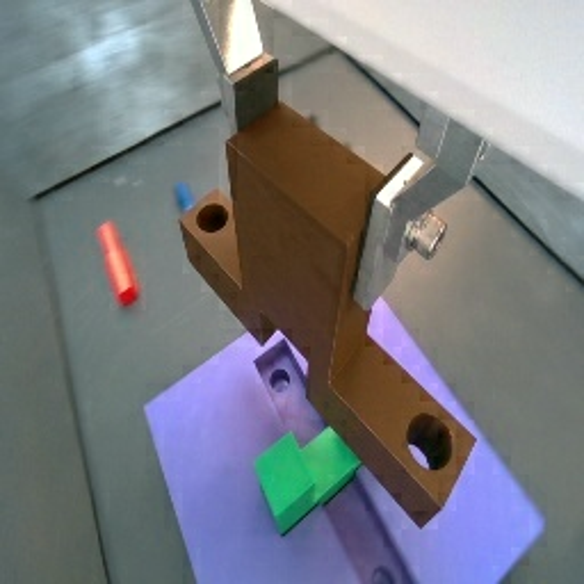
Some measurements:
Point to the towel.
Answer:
I can't tell, because I don't see any towel.
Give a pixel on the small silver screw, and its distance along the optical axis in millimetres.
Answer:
[427, 231], 113 mm
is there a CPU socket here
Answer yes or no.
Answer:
No
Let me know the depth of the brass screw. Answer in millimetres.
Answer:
I'd need a view that shows the brass screw, and this one doesn't.
